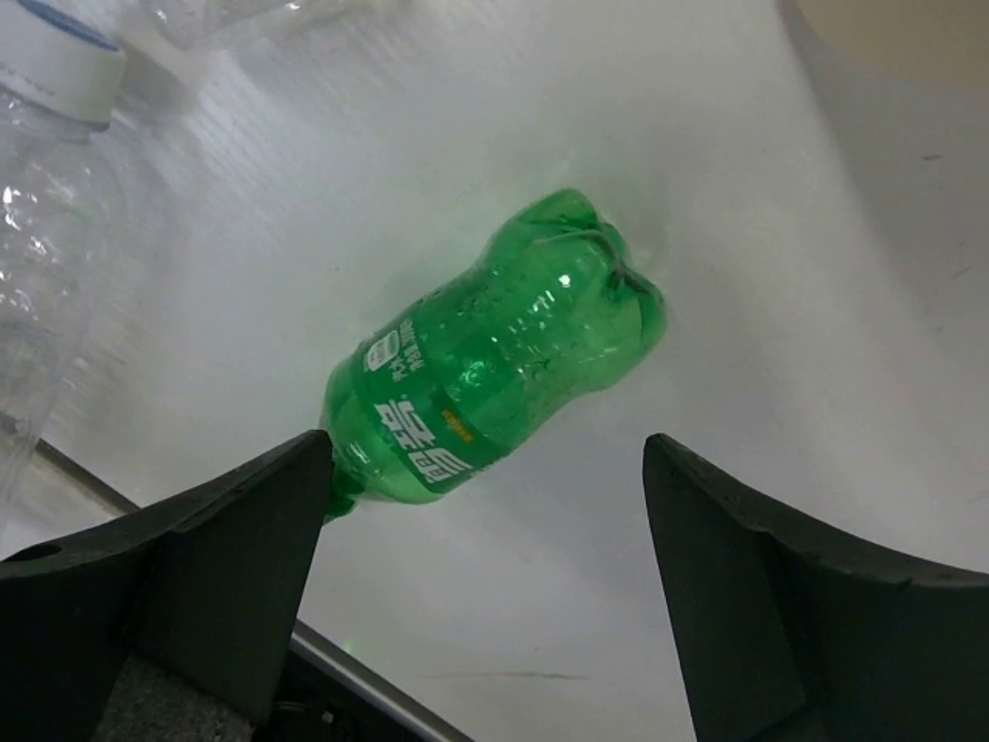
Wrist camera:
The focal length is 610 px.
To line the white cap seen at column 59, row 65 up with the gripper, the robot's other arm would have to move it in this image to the right.
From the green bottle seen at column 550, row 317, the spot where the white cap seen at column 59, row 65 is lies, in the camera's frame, 133 mm left, 67 mm up and 18 mm back.
